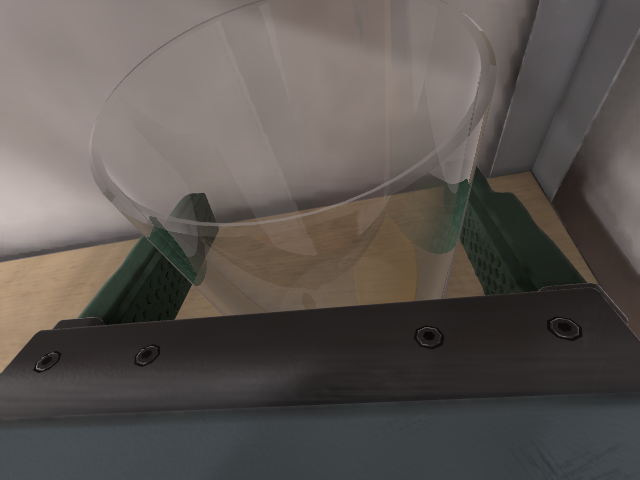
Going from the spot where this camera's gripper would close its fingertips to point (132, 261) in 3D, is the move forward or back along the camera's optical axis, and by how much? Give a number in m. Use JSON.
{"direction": "back", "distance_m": 0.036}

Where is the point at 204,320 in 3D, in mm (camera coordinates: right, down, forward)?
(-23, 16, 70)

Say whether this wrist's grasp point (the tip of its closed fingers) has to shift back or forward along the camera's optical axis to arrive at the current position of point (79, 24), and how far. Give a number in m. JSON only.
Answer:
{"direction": "forward", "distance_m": 0.059}

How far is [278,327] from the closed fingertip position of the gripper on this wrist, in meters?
0.093

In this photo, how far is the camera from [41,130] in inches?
10.48

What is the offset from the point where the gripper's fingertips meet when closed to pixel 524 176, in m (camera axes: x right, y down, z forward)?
(0.175, -0.037, 0.154)

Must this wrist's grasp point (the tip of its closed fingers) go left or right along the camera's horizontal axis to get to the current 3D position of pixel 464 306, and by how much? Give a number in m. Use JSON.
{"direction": "right", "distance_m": 0.024}

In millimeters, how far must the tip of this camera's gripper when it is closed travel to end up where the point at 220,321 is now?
92

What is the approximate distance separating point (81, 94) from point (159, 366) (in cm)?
26.0

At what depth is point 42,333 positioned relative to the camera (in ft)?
0.246

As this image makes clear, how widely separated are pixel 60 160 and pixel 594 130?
1.426ft

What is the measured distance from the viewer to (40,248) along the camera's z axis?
0.381m

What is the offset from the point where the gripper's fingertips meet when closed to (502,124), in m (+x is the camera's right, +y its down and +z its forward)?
(0.148, -0.077, 0.139)

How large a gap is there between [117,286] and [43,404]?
0.161 feet

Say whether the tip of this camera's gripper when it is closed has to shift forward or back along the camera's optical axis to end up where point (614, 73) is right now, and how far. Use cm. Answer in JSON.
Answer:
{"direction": "forward", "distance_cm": 5.2}

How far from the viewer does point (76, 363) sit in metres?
0.066

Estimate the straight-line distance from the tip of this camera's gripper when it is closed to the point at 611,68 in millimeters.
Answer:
194

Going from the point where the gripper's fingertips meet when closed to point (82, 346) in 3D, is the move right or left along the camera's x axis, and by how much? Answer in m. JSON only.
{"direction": "left", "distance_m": 0.048}

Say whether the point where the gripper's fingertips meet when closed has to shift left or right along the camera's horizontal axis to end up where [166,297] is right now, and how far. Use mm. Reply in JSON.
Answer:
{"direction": "left", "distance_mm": 52}

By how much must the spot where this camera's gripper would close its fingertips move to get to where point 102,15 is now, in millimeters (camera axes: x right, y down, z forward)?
(-129, -114, 56)
